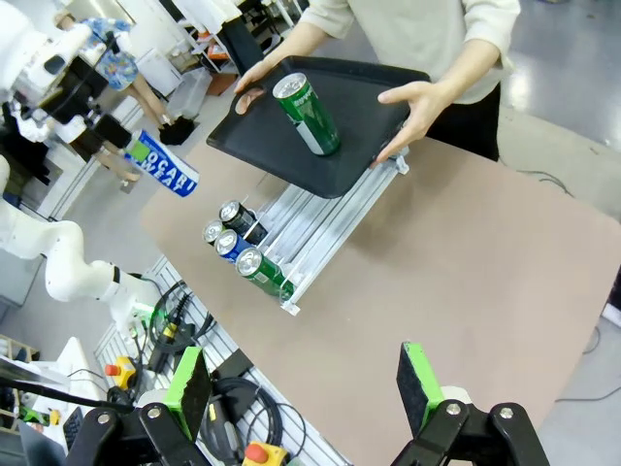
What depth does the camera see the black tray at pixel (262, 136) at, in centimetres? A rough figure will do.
68
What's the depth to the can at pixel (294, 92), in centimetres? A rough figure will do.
47
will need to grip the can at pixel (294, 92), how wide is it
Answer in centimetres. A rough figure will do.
5
